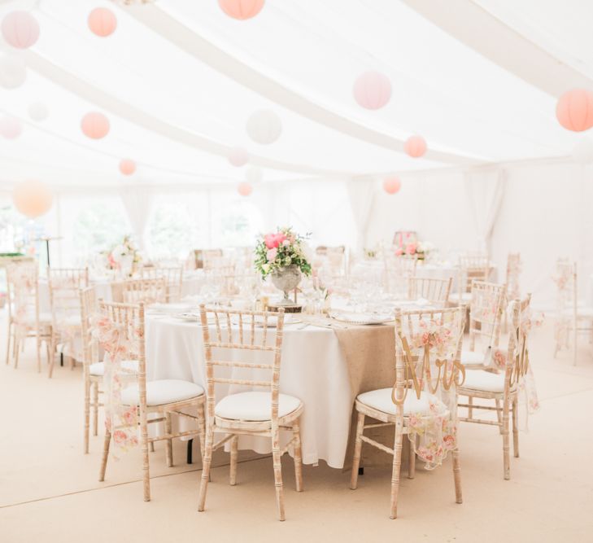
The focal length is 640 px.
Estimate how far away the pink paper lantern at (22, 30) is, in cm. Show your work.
Opposite edges: (0, 28), (39, 28)
True span ~ 30.0 cm
Span in pixels = 39 - 0 = 39 px
Distance = focal length * true span / span in pixels = 640 * 30.0 / 39 = 492.3 cm
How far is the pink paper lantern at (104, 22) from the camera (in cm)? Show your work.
Opposite edges: (102, 7), (102, 37)
True span ~ 23.3 cm
Span in pixels = 37 - 7 = 30 px
Distance = focal length * true span / span in pixels = 640 * 23.3 / 30 = 497.1 cm
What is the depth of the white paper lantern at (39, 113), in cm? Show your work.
Opposite edges: (27, 111), (49, 111)
True span ~ 25.5 cm
Span in pixels = 49 - 27 = 22 px
Distance = focal length * true span / span in pixels = 640 * 25.5 / 22 = 741.8 cm
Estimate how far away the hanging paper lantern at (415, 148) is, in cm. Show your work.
Opposite edges: (404, 147), (427, 147)
True span ~ 28.3 cm
Span in pixels = 427 - 404 = 23 px
Distance = focal length * true span / span in pixels = 640 * 28.3 / 23 = 787.5 cm
